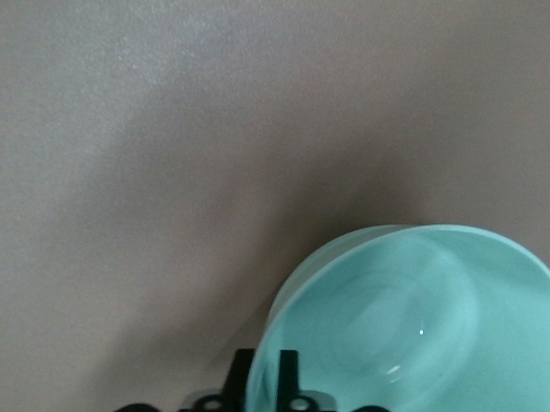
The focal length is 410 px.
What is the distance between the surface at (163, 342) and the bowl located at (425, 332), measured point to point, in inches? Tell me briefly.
Just about 4.3 in.
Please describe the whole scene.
A plain grey-beige surface fills most of the view, with a soft shadow across it. A smooth, round, light teal container like a bowl or cup is in the lower right, and it looks empty. The black gripper fingers show at the bottom edge, one on each side of the container's wall.
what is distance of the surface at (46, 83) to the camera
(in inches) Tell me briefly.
Around 5.6 in.
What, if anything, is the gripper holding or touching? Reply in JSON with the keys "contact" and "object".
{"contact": true, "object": "rim of a light teal bowl or cup"}
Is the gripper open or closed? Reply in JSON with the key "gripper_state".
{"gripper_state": "mostly closed, with the fingers on either side of a thin rim"}
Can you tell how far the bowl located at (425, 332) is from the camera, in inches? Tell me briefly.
Maybe 6.6 in.
